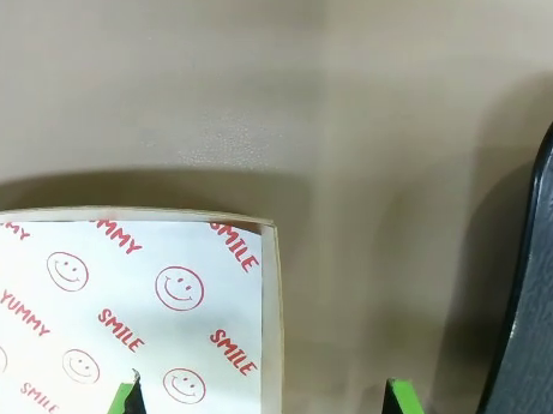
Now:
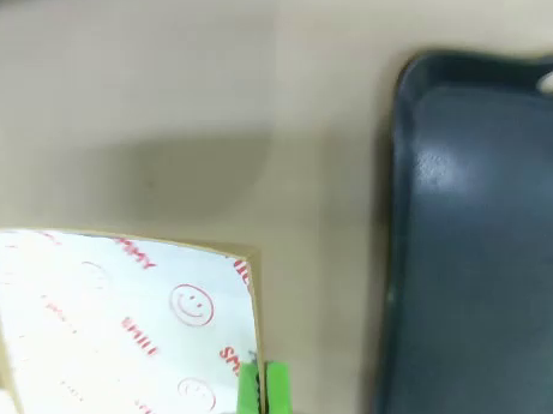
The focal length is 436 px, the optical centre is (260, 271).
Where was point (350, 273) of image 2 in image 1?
out of view
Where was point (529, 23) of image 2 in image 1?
out of view
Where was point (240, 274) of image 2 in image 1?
moved
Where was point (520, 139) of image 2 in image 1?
out of view
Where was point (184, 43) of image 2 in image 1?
[129, 37]
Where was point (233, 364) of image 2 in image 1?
moved
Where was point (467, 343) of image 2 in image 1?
out of view
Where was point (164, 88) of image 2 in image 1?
[95, 121]
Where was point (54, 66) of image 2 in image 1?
out of view
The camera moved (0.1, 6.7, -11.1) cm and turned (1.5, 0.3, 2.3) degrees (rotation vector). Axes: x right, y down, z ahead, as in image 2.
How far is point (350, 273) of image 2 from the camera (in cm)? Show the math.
Same point in image 1: out of view, so can't triangulate
Depth ≈ 27.7 cm
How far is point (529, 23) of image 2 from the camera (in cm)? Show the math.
Same point in image 1: out of view, so can't triangulate
Depth ≈ 20.2 cm
